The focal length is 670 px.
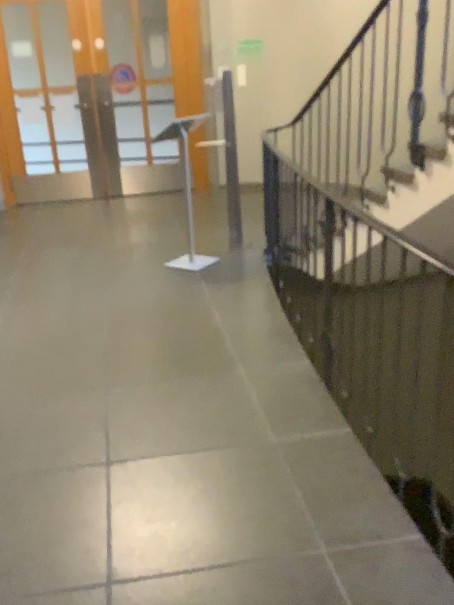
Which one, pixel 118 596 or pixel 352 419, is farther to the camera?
pixel 352 419

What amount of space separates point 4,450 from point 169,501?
81cm

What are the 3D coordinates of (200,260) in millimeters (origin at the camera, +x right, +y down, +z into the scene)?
(-198, -311, 5006)

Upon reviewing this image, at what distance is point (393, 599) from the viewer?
1895 millimetres

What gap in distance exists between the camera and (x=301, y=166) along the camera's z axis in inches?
179

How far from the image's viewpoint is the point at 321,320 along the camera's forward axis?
326 centimetres

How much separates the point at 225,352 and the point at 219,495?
4.00 ft

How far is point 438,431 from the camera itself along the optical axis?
199 cm

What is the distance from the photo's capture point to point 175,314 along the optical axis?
13.4 feet

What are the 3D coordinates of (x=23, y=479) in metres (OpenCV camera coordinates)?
(-0.79, 0.68, 2.53)

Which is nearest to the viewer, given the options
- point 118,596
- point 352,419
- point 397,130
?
point 118,596

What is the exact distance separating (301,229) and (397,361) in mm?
1277

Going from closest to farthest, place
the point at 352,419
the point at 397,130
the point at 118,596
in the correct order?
the point at 118,596, the point at 352,419, the point at 397,130

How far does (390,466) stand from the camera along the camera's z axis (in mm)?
2346

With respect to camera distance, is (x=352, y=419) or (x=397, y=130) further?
(x=397, y=130)

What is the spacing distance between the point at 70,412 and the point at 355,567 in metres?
1.50

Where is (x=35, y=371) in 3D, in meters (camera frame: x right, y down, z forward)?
(-0.99, 0.36, 3.41)

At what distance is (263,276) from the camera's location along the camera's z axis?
4.68m

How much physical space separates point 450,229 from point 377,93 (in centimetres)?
89

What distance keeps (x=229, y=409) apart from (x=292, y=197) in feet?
3.74

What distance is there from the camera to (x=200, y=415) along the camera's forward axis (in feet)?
9.59

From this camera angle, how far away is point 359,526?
2.19 metres
